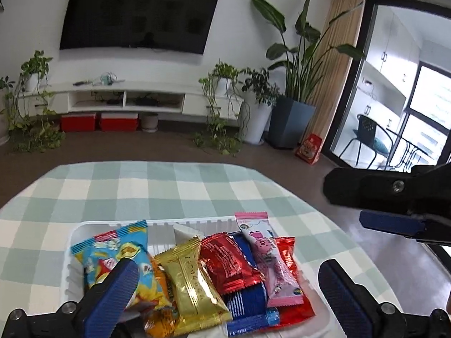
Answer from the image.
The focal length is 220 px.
Since the gold snack packet near (201, 308) won't move, the pink pack must go to the left in the image to meet it.
In the camera's frame, moving the pink pack near (283, 289) to where the red packet near (231, 273) is takes 4.9 centimeters to the left, 2.0 centimeters up and 0.2 centimeters back.
